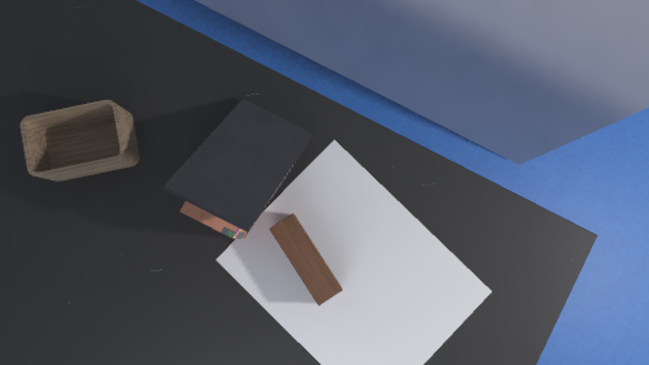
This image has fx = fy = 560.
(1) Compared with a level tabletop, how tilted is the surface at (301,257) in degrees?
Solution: 0
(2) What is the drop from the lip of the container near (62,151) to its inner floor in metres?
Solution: 0.060
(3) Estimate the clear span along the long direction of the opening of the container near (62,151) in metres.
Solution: 0.137
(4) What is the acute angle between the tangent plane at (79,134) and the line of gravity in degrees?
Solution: 90
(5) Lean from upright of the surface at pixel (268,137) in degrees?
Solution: 51
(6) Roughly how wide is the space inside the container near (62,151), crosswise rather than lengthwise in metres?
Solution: 0.083
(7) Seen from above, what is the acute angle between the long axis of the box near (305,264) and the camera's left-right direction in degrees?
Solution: 57
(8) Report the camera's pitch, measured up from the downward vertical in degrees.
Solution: 7
